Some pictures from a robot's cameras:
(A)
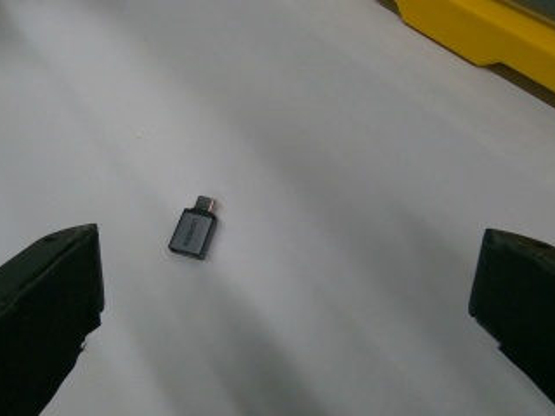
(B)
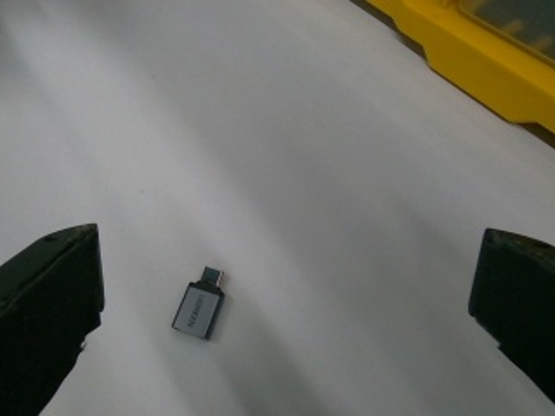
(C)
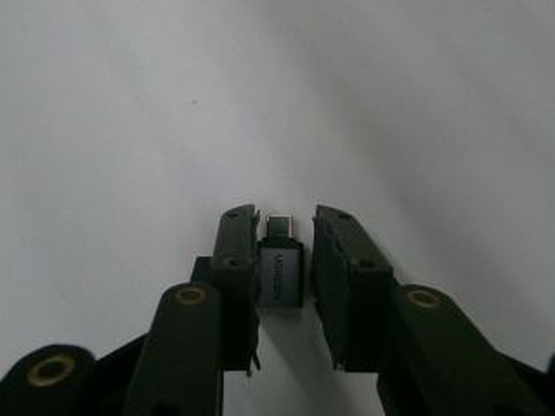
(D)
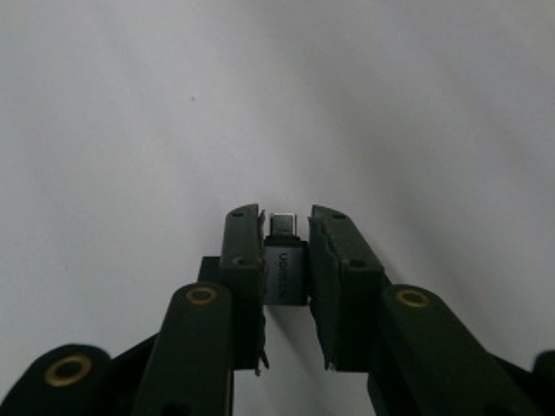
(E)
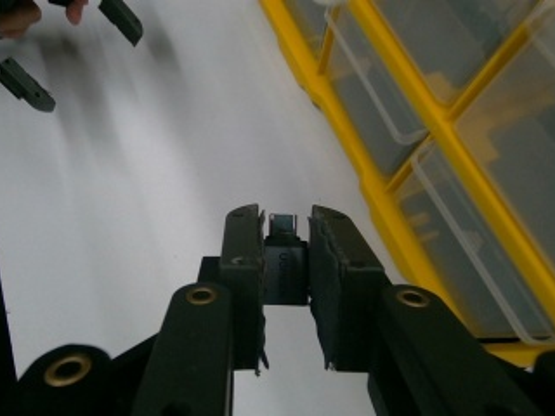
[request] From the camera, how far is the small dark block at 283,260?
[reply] 9.4 cm.
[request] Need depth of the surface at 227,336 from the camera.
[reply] 5.9 cm.
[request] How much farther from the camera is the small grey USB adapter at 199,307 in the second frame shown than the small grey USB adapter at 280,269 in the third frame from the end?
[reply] 5.1 cm.
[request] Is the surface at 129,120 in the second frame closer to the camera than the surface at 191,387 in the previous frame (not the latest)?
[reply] No.
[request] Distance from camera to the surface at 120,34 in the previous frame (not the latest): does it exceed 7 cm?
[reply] Yes.
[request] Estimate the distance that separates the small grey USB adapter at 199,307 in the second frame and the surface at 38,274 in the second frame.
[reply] 8.3 cm.
